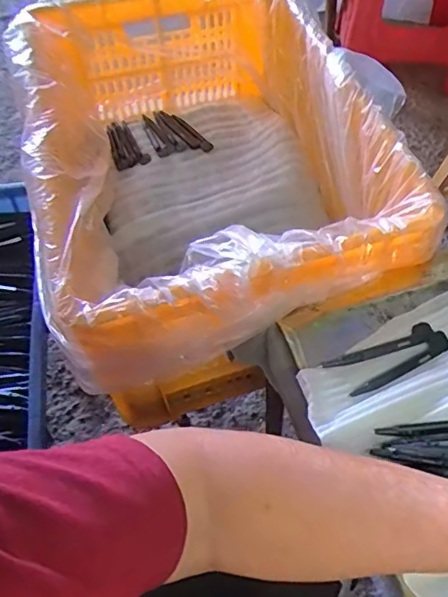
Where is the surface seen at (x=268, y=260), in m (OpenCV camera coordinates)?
(0.037, -0.031, 0.436)

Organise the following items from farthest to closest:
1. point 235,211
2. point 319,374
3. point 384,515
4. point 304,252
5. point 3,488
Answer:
point 235,211, point 304,252, point 319,374, point 384,515, point 3,488

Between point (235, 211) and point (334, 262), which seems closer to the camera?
point (334, 262)

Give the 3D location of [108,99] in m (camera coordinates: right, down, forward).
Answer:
(-0.159, -0.275, 0.734)

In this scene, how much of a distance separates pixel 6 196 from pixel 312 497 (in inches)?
23.90

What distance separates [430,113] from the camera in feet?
4.311

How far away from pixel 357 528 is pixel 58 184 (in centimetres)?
38.1

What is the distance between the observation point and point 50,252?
0.449 m

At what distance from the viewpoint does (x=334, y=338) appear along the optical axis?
1.435 ft

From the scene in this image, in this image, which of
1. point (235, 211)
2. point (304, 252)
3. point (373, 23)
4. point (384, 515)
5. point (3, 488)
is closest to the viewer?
point (3, 488)

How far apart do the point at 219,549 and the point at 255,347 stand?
0.193 meters

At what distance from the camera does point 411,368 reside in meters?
0.416

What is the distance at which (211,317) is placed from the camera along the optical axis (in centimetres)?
44.0

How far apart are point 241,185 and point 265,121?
0.140 m

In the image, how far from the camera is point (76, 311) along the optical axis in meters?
0.415

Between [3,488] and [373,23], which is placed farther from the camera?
[373,23]

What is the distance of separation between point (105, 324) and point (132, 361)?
2.16 inches

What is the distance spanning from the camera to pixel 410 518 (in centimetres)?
27.0

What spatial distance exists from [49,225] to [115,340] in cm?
11.2

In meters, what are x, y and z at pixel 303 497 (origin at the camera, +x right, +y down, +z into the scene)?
(0.040, 0.101, 0.274)

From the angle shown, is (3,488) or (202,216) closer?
(3,488)

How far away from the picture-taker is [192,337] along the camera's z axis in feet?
1.468

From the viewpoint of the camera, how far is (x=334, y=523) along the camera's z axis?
273 mm
